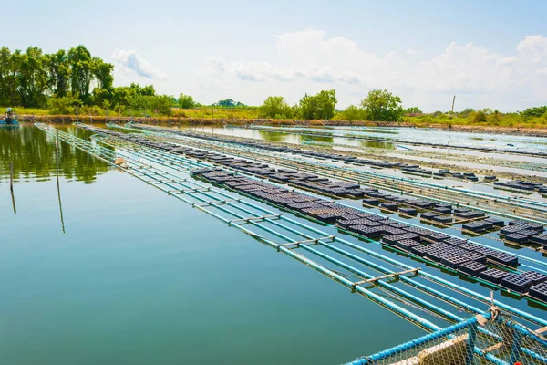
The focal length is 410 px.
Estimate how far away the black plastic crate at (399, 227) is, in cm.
779.7
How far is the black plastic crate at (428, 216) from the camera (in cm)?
888.7
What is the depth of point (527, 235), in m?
7.598
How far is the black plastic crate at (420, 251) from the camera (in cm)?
659.8
